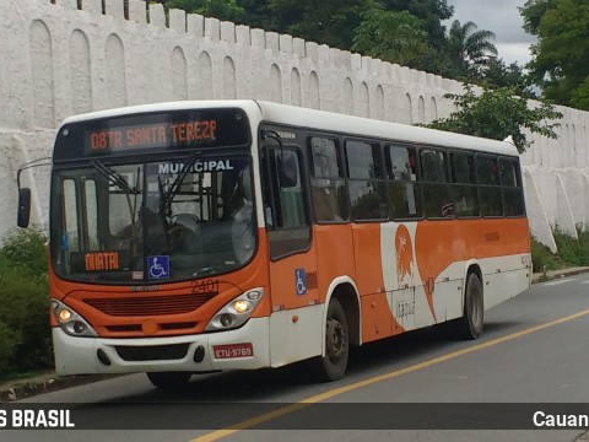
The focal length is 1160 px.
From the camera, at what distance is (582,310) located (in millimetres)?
21939

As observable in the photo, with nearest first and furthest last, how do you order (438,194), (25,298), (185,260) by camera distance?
(185,260)
(25,298)
(438,194)

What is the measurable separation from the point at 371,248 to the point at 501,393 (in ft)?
9.36

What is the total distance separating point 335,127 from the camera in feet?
44.2

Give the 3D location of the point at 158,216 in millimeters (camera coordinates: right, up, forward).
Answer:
(-1315, 42, 11275)

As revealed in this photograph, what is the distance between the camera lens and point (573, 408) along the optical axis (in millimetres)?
10765

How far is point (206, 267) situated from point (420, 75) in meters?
24.1

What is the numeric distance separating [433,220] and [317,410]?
5.99 m

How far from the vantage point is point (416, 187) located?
51.3 feet

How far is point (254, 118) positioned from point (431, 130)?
5793 mm

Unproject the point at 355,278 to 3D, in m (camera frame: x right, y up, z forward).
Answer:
(0.70, -0.65, 13.35)

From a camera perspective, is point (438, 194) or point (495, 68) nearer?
point (438, 194)

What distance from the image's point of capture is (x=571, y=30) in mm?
54560

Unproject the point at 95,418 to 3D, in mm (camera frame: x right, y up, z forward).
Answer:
(-1872, -1849, 10909)

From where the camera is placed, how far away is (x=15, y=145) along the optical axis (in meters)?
18.0

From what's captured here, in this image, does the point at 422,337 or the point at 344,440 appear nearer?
the point at 344,440

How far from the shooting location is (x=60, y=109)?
19.3m

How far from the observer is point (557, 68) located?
58.9 metres

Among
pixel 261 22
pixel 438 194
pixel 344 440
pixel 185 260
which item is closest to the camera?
pixel 344 440

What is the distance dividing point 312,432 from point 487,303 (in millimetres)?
9465

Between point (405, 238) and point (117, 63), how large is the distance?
26.4 feet

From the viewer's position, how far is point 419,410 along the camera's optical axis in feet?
34.8

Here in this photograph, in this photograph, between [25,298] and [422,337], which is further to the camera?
[422,337]
